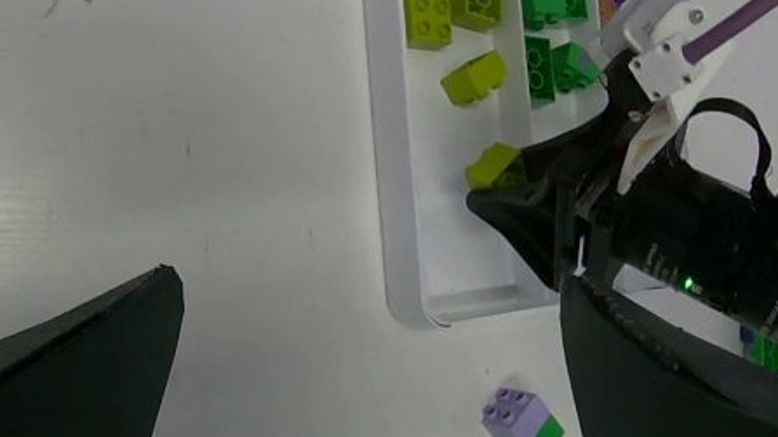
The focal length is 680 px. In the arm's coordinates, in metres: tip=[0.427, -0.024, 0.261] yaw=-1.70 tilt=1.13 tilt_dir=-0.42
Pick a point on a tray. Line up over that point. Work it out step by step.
Tray: at (385, 129)
Where the gripper would land: (144, 301)
Gap right in the image ≈ 0.137 m
Gap up in the image ≈ 0.111 m
Image right, in the arm's axes = (cos(yaw), sin(yaw)) = (cos(-1.70), sin(-1.70)) = (-0.129, -0.992)
Image up, in the arm's axes = (-sin(yaw), cos(yaw)) = (0.992, -0.129)
Move = gap right · image right + gap up · image up = 0.137 · (-0.129, -0.992) + 0.111 · (0.992, -0.129) = (0.092, -0.150) m
New position = tip + move = (0.427, -0.024) + (0.092, -0.150) = (0.519, -0.174) m
Distance to move = √(0.092² + (-0.150)²) = 0.176 m
Already lined up (within 0.02 m)? 0.176 ≥ 0.02, so no
